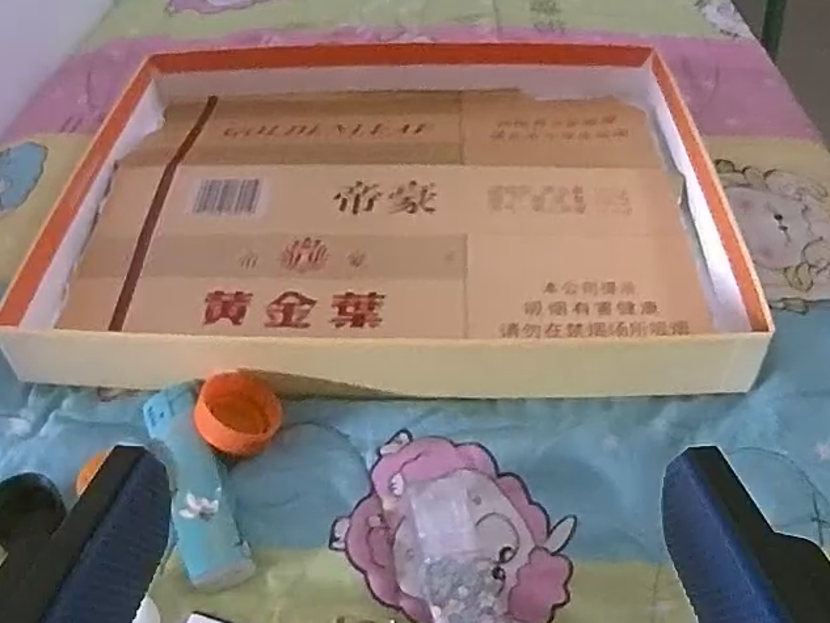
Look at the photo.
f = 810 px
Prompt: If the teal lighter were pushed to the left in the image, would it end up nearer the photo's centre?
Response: no

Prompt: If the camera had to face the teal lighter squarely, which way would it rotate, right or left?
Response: left

